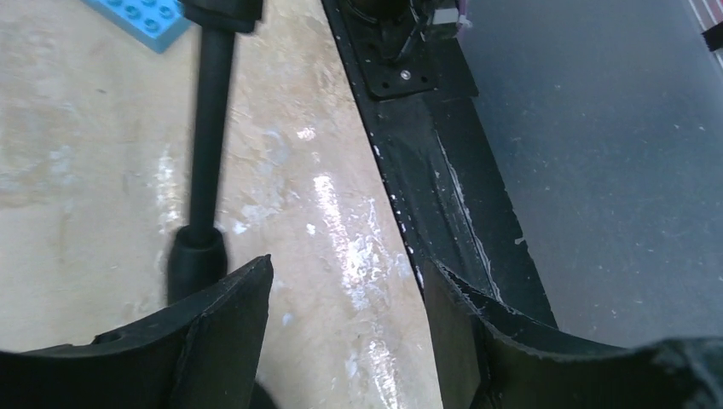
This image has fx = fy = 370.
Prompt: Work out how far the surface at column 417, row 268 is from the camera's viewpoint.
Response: around 305 mm

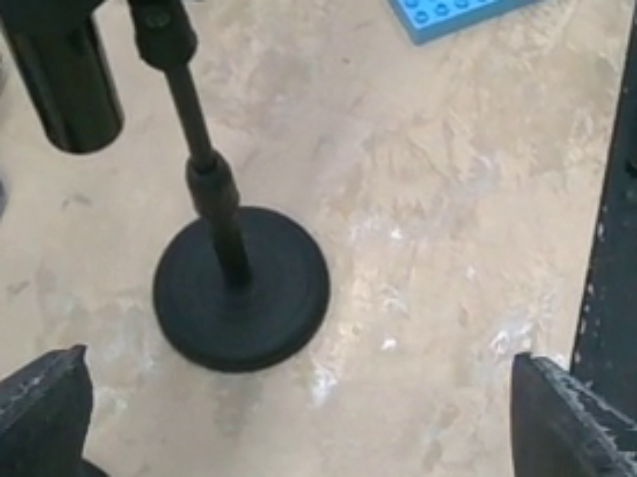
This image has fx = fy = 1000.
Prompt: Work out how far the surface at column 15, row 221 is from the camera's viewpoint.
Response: around 666 mm

